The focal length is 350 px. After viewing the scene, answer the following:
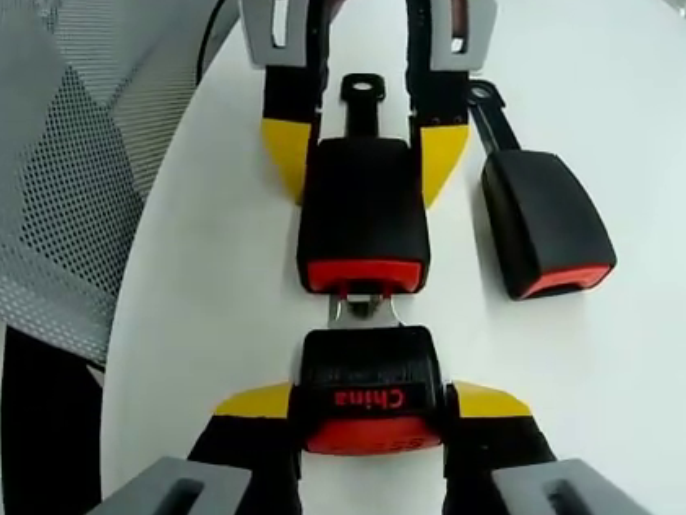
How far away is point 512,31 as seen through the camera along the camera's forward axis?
0.255 m

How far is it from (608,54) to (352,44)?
296 mm

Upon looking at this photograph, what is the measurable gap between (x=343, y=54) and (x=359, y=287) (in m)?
0.197

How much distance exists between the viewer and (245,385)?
0.439 ft

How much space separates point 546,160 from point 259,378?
172 mm

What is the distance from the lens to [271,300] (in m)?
0.152

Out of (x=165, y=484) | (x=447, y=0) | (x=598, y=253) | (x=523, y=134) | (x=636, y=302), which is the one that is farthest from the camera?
(x=523, y=134)

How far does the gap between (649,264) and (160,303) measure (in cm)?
28.4

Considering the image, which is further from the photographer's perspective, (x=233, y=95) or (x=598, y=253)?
(x=233, y=95)

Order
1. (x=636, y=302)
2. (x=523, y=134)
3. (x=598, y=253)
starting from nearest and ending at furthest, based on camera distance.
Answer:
1. (x=598, y=253)
2. (x=636, y=302)
3. (x=523, y=134)

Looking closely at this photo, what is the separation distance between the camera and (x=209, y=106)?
0.217m

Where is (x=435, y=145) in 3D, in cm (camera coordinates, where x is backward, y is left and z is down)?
(-13.7, -3.9, -4.7)

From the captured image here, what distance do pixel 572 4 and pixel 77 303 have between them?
61.6 centimetres

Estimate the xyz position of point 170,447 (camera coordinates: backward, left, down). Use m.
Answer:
(-0.119, 0.075, 0.082)

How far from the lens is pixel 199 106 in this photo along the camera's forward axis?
0.715 feet

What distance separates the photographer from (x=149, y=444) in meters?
0.119

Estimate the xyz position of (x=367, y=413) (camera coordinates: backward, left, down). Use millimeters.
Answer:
(-106, -8, 52)

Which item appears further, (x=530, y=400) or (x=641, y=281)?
(x=641, y=281)

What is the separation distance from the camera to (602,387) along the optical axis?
126mm

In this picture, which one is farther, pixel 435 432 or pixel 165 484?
pixel 435 432

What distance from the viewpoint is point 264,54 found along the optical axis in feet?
0.360

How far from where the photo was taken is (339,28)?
0.256 m

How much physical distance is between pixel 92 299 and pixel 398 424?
0.158 metres
